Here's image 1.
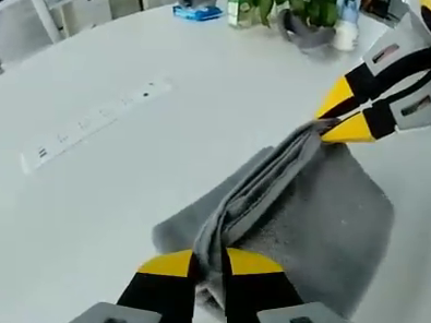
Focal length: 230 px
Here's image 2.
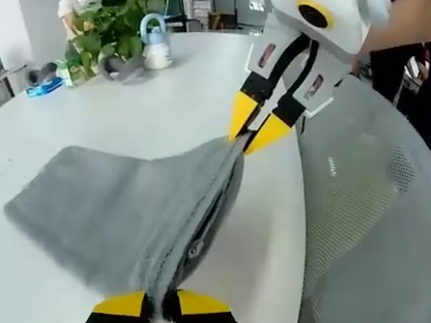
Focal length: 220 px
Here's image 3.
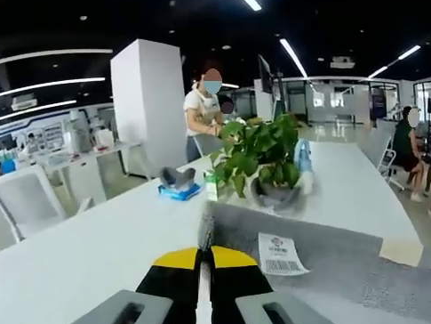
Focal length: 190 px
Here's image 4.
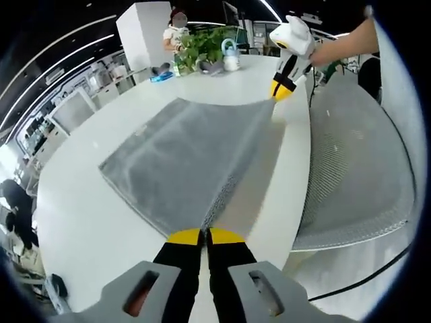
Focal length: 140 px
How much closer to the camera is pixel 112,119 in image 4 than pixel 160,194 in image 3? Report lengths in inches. 11.7 in.
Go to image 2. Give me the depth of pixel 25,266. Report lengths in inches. 6.9 in.
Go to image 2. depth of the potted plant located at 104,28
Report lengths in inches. 21.5 in.
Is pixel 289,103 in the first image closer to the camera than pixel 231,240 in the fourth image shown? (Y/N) N.
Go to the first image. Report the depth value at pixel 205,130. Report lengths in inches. 12.5 in.
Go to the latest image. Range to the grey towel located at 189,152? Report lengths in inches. 10.8 in.
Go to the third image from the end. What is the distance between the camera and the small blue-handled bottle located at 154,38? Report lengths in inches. 25.3 in.
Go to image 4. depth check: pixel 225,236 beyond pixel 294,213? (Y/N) N.
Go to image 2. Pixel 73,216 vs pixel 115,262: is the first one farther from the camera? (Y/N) Y.
